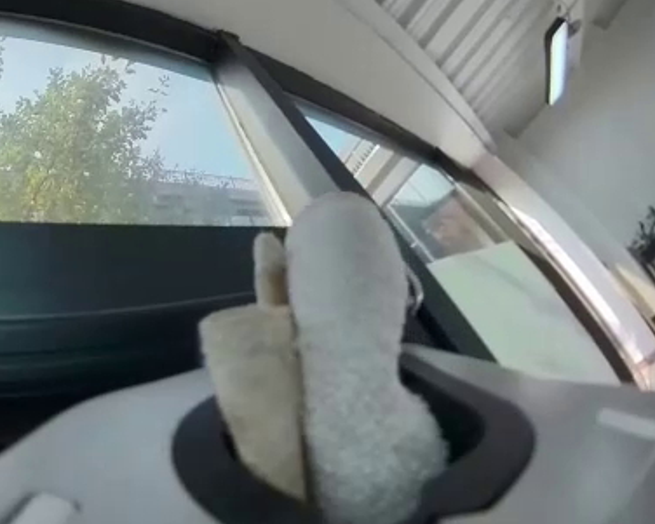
What depth would a depth sensor at the camera report for the surface at (148, 14) in cm? Just the number.
Answer: 41
The surface at (441, 35): how much farther than the surface at (279, 404) in cm? Just the number.
Answer: 106
What's the depth to the spot at pixel (349, 366) in cm? Just the number.
Answer: 7
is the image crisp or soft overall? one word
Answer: Soft
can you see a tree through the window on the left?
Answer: Yes, there's a leafy green tree outside the left window.
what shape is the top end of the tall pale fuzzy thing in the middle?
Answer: rounded, like a dome
What's the 3D distance the surface at (148, 14) to the surface at (441, 35) in cm? Just the number.
Answer: 154
